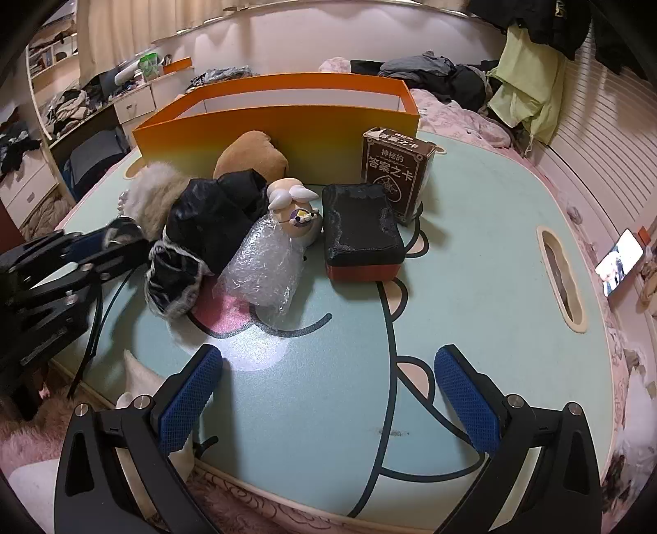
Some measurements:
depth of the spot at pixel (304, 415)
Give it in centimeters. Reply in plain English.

10 cm.

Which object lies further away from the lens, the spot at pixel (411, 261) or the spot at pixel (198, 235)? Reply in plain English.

I think the spot at pixel (411, 261).

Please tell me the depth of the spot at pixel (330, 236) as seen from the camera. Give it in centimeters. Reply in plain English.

12 cm from the camera.

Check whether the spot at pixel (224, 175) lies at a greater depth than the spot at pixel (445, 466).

yes

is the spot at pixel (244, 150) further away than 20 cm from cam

no

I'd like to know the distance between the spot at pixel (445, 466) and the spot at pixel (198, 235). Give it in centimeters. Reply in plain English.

Close to 16 cm.

